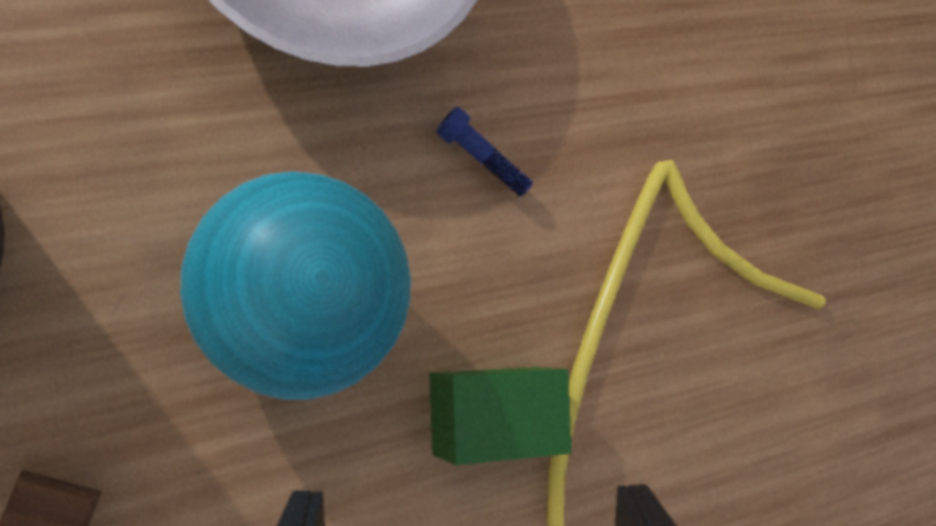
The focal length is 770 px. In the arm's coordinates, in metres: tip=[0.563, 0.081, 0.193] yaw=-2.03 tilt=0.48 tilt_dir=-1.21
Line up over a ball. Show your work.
Ball: pixel (295, 285)
Where the gripper would land: (350, 447)
Offset right in the picture ~ -0.030 m
Offset up in the picture ~ 0.052 m
Picture right, in the arm's axes = (cos(yaw), sin(yaw)) = (cos(-2.03), sin(-2.03)) = (-0.443, -0.896)
Picture up, in the arm's axes = (-sin(yaw), cos(yaw)) = (0.896, -0.443)
Move = offset right * picture right + offset up * picture up = -0.030 * (-0.443, -0.896) + 0.052 * (0.896, -0.443) = (0.060, 0.004) m
Goal = tip + move = (0.563, 0.081) + (0.060, 0.004) = (0.623, 0.085) m
Length of the move = sqrt(0.060**2 + 0.004**2) = 0.060 m
Already lined up (within 0.02 m)? 0.060 >= 0.02, so no
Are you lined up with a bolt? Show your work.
Bolt: pixel (481, 151)
Where the gripper would land: (350, 447)
Offset right in the picture ~ 0.048 m
Offset up in the picture ~ 0.104 m
Picture right, in the arm's axes = (cos(yaw), sin(yaw)) = (cos(-2.03), sin(-2.03)) = (-0.443, -0.896)
Picture up, in the arm's axes = (-sin(yaw), cos(yaw)) = (0.896, -0.443)
Move = offset right * picture right + offset up * picture up = 0.048 * (-0.443, -0.896) + 0.104 * (0.896, -0.443) = (0.072, -0.089) m
Goal = tip + move = (0.563, 0.081) + (0.072, -0.089) = (0.635, -0.008) m
Length of the move = sqrt(0.072**2 + (-0.089)**2) = 0.114 m
Lined up (within 0.02 m)? 0.114 >= 0.02, so no
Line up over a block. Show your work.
Block: pixel (499, 415)
Where the gripper would land: (350, 447)
Offset right in the picture ~ 0.046 m
Offset up in the picture ~ 0.011 m
Picture right, in the arm's axes = (cos(yaw), sin(yaw)) = (cos(-2.03), sin(-2.03)) = (-0.443, -0.896)
Picture up, in the arm's axes = (-sin(yaw), cos(yaw)) = (0.896, -0.443)
Move = offset right * picture right + offset up * picture up = 0.046 * (-0.443, -0.896) + 0.011 * (0.896, -0.443) = (-0.011, -0.046) m
Goal = tip + move = (0.563, 0.081) + (-0.011, -0.046) = (0.552, 0.035) m
Length of the move = sqrt((-0.011)**2 + (-0.046)**2) = 0.047 m
Already lined up (within 0.02 m)? 0.047 >= 0.02, so no
